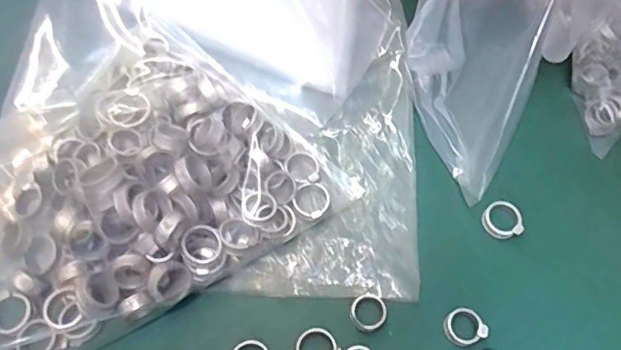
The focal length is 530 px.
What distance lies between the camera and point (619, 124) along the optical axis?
0.392m

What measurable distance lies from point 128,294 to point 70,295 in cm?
3.9

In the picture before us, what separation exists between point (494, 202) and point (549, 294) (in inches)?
2.73

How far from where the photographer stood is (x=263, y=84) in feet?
1.350

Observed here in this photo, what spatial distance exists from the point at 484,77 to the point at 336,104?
0.108 metres

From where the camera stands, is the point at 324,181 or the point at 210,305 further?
the point at 324,181

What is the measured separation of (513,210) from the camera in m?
0.368

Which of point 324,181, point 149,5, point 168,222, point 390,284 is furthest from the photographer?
point 149,5

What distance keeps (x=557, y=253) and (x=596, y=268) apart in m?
0.027

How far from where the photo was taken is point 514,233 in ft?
1.195

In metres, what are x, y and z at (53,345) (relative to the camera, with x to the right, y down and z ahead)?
(-0.156, 0.104, 0.324)

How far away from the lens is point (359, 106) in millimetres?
400

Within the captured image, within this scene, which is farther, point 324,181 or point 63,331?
point 324,181

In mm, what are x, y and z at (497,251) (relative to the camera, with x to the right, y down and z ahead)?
(127, 52, 362)

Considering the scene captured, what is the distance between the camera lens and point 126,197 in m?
0.313

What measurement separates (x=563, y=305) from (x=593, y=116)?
0.148 meters

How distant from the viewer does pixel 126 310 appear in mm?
328

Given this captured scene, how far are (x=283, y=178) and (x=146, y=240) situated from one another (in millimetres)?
103

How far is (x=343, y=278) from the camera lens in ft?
1.149

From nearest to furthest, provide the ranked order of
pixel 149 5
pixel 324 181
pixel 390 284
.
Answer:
pixel 390 284, pixel 324 181, pixel 149 5

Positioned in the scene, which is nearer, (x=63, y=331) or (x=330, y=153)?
(x=63, y=331)

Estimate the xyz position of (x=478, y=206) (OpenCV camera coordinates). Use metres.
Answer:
(0.117, 0.022, 0.370)

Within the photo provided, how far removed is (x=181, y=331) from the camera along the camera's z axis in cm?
34.1
